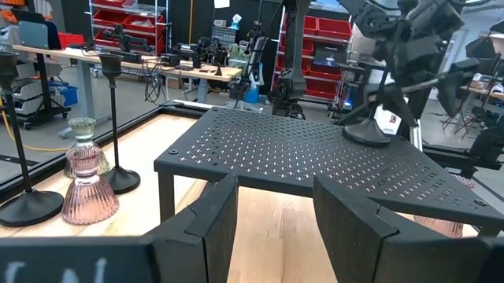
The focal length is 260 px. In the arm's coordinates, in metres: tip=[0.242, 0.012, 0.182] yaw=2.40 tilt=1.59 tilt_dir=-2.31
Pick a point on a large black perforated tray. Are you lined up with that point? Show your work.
Large black perforated tray: at (270, 148)
Spot straight below the gripper: below the picture
Error right in the picture ≈ 0.016 m
Error up in the picture ≈ 0.183 m
Picture right, in the arm's axes = (cos(yaw), sin(yaw)) = (cos(2.40), sin(2.40)) = (-0.737, 0.675)
Picture up, in the arm's axes = (-sin(yaw), cos(yaw)) = (-0.675, -0.737)
Move = error right * picture right + error up * picture up = 0.016 * (-0.737, 0.675) + 0.183 * (-0.675, -0.737) = (-0.135, -0.124) m
Goal = tip + move = (0.242, 0.012) + (-0.135, -0.124) = (0.107, -0.112) m
Distance to move = sqrt((-0.135)^2 + (-0.124)^2) = 0.183 m
Lined up (within 0.02 m)? 0.183 >= 0.02, so no
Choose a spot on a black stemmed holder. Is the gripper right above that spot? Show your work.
Black stemmed holder: at (35, 205)
Spot straight below the gripper: below the picture
Error right in the picture ≈ -0.280 m
Error up in the picture ≈ 0.194 m
Picture right, in the arm's axes = (cos(yaw), sin(yaw)) = (cos(2.40), sin(2.40)) = (-0.737, 0.675)
Picture up, in the arm's axes = (-sin(yaw), cos(yaw)) = (-0.675, -0.737)
Move = error right * picture right + error up * picture up = -0.280 * (-0.737, 0.675) + 0.194 * (-0.675, -0.737) = (0.075, -0.332) m
Goal = tip + move = (0.242, 0.012) + (0.075, -0.332) = (0.317, -0.320) m
Distance to move = sqrt(0.075^2 + (-0.332)^2) = 0.340 m
Lined up (within 0.02 m)? 0.340 >= 0.02, so no
